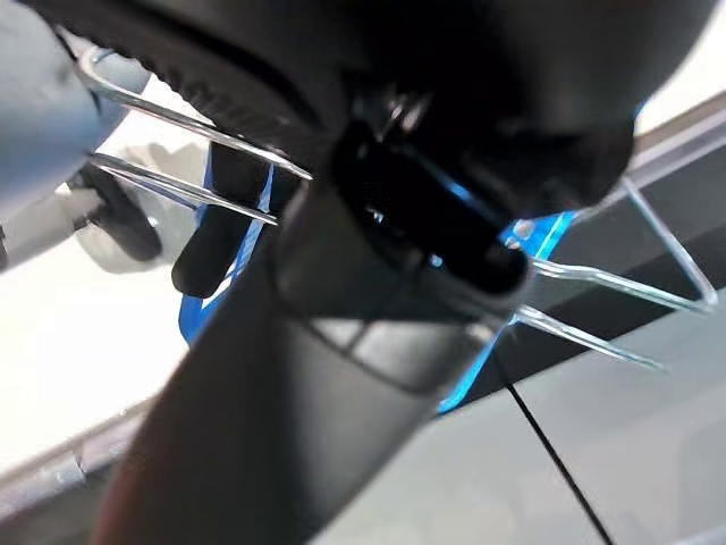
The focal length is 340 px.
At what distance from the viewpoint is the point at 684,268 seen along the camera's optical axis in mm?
578

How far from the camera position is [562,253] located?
0.540 meters

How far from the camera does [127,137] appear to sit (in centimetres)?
47.9

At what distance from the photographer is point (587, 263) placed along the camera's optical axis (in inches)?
21.85

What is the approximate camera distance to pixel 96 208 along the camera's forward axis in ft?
1.667

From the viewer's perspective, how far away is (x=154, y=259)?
576 mm

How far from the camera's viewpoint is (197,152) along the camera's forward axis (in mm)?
497

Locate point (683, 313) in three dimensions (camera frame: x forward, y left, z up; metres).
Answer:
(0.604, -0.561, -0.039)

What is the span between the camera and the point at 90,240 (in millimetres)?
550

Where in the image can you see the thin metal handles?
(178, 118)
